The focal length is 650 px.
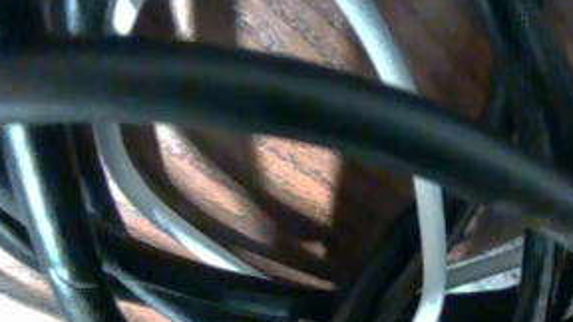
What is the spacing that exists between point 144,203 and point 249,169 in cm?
1.5

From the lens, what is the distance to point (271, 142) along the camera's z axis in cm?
8.3

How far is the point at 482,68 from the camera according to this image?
7.5cm

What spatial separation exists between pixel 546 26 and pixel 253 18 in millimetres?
31

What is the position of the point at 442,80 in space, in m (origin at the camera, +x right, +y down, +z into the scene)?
(0.019, -0.010, 0.077)

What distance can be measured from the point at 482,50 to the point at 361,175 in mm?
24

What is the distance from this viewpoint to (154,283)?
0.092 metres

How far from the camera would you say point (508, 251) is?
0.088 metres

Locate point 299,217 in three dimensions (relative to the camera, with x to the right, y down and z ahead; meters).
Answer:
(0.002, 0.008, 0.094)

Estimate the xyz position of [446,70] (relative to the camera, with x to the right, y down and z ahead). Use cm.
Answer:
(1.9, -1.1, 7.6)

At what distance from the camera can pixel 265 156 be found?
85 millimetres

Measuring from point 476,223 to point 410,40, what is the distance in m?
0.030

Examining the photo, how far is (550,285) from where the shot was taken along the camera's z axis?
0.080 metres

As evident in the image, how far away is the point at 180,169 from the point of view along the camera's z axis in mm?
87

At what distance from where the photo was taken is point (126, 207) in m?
0.092

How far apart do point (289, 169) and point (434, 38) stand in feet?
0.087

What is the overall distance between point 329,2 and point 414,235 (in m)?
0.033

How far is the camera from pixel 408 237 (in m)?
0.084
